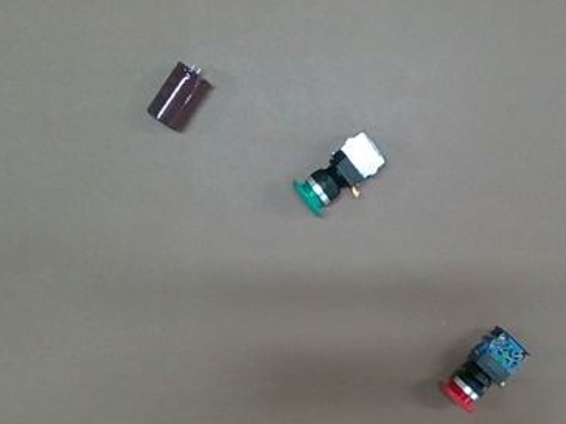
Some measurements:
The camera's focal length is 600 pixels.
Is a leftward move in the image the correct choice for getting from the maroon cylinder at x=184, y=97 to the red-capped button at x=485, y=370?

No.

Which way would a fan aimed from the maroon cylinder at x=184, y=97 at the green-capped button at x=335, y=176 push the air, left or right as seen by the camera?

Right.

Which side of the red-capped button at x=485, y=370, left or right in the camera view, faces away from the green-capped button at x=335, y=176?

Right.

